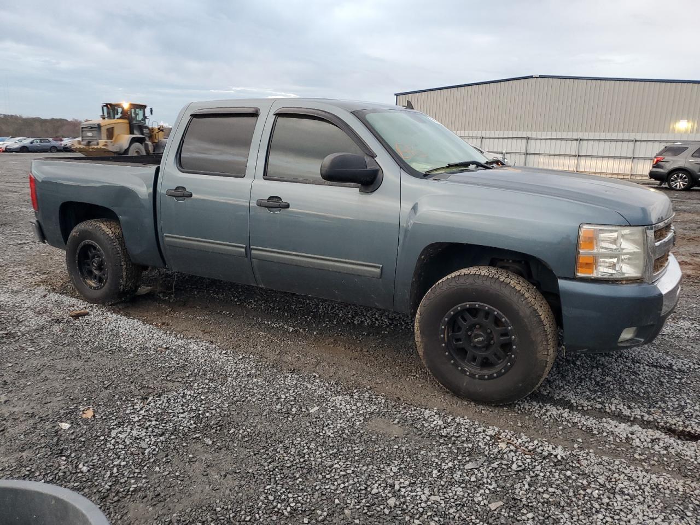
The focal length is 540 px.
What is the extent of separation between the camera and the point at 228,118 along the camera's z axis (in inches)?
167

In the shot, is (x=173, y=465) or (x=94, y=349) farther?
(x=94, y=349)

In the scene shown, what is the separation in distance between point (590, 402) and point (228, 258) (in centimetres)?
268

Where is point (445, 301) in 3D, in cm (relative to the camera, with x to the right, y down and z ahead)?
(57, 23, 318)

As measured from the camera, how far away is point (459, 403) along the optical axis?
3.24 m

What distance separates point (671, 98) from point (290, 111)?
28.7 meters

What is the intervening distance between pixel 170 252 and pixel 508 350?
2.78m

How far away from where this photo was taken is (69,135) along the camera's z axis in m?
71.2

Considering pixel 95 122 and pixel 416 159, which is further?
pixel 95 122

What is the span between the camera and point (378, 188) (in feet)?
11.2

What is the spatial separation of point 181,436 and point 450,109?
105 feet

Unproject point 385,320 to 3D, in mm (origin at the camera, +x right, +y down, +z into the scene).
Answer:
(311, 500, 4648)

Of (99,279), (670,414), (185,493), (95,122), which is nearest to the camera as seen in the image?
(185,493)

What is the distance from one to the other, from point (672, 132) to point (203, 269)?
2902 cm

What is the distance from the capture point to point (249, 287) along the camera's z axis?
5.50 meters

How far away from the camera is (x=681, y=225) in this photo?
995 cm

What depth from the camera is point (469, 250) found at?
3.43 meters

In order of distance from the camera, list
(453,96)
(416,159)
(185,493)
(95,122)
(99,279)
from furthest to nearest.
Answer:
(453,96), (95,122), (99,279), (416,159), (185,493)

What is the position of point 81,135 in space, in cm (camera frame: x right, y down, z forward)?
(-1238, -584, 2475)

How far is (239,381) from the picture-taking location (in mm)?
3484

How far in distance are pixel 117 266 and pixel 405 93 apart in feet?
107

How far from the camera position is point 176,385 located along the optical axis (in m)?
3.42

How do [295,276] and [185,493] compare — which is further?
[295,276]
